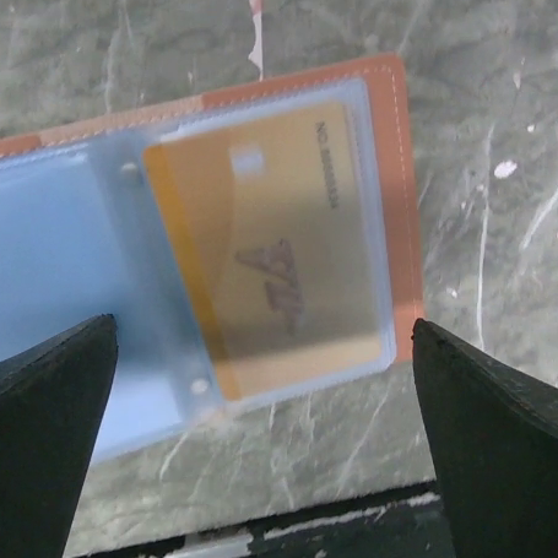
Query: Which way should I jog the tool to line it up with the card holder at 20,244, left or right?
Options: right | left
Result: left
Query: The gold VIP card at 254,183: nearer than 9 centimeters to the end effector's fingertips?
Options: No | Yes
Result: Yes
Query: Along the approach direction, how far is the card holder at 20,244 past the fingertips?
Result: 1.1 centimeters
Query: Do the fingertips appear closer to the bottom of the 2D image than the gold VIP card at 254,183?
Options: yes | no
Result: yes
